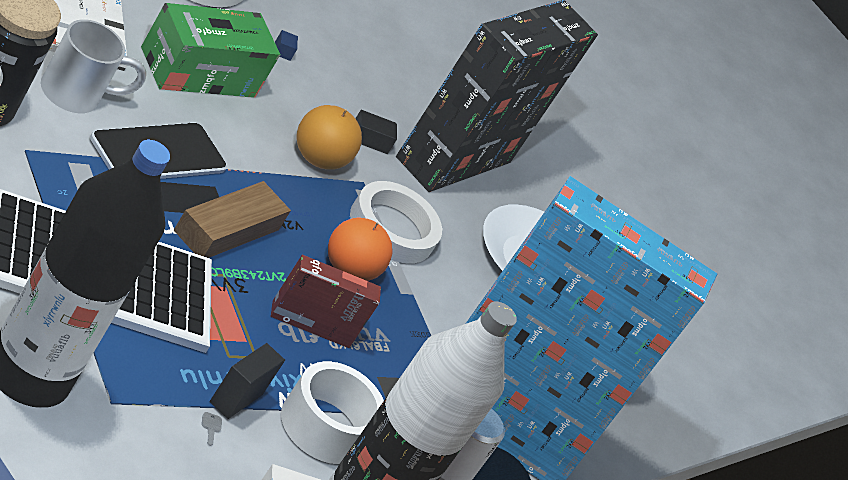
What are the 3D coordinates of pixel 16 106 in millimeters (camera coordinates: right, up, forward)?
(-429, 140, 2814)

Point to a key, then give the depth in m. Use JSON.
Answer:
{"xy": [211, 425], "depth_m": 2.659}

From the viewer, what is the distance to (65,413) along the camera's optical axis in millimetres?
2581

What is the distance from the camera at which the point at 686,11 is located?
3.669 m

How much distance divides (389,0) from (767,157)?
0.553m

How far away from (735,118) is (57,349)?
1297mm

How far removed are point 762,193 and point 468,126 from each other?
55.7 centimetres

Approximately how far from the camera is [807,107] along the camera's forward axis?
364.2cm

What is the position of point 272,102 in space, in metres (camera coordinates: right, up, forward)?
(-0.175, 0.158, 3.082)

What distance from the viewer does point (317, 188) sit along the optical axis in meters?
3.006

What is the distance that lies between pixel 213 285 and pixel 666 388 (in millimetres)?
569

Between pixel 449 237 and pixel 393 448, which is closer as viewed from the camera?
pixel 393 448

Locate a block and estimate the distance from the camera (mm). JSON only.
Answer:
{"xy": [232, 220], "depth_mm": 2845}

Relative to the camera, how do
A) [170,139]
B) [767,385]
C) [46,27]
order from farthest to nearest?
[767,385]
[170,139]
[46,27]

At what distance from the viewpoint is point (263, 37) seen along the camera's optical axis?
3.038m

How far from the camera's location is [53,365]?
2529 millimetres

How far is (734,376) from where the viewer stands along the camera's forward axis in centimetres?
313.4

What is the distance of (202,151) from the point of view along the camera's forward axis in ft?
9.652

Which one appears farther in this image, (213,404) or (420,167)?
(420,167)
